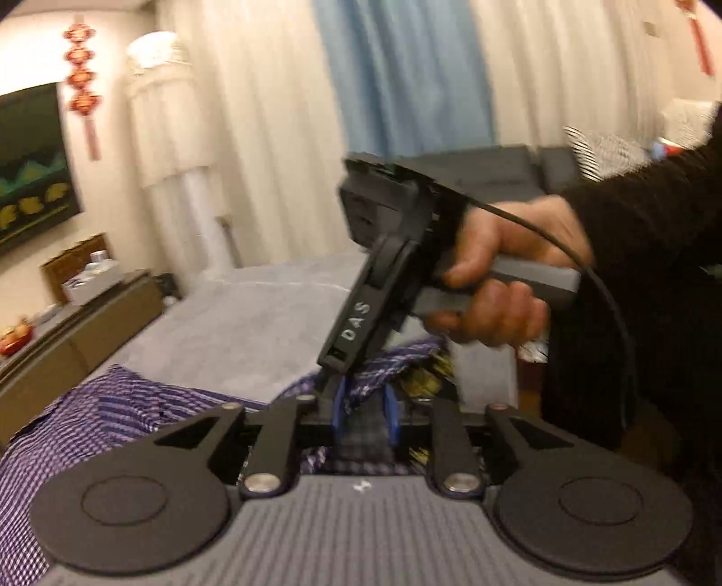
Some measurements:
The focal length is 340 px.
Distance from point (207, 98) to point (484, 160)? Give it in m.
1.63
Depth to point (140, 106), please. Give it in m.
1.34
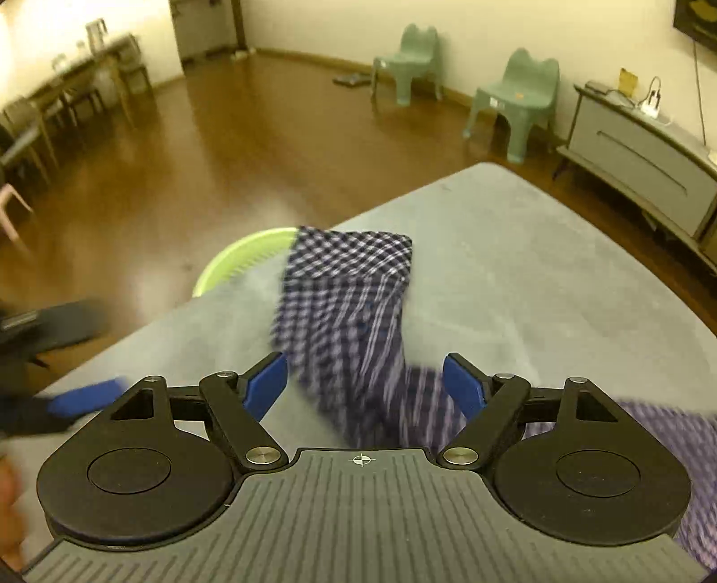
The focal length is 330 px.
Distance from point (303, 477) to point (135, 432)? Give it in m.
0.04
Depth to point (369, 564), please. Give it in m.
0.04
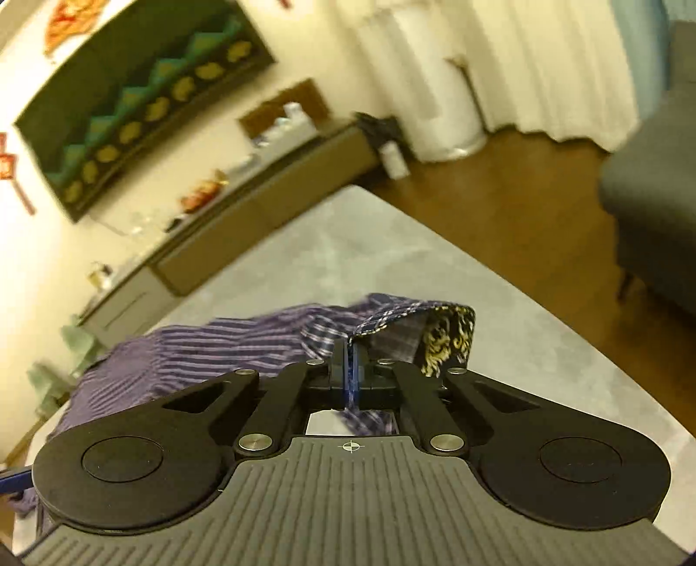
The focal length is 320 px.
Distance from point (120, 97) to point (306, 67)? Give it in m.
1.02
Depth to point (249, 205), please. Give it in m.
1.37
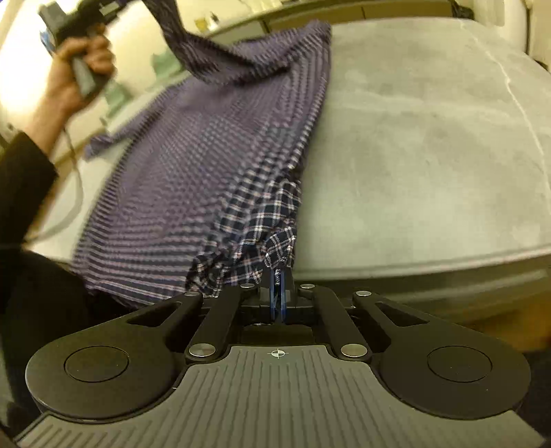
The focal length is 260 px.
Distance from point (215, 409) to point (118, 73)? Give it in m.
2.77
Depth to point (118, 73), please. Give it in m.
1.78
